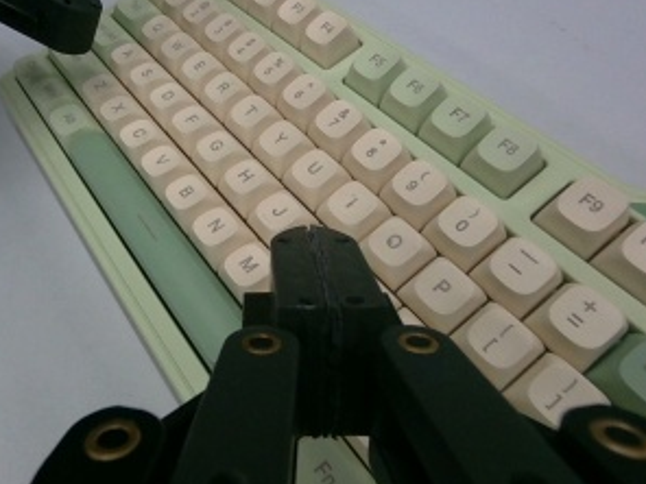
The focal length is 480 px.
### how far away is the keyboard at pixel x=265, y=138 from point x=3, y=454
(a) 292 mm
(b) 139 mm
(b)

### how far away is point x=70, y=31 from point x=46, y=227
(a) 124 mm
(b) 189 mm
(c) 81 mm
(c)

### how far away is point x=339, y=389 from point x=374, y=295
(a) 16 mm
(b) 32 mm
(a)

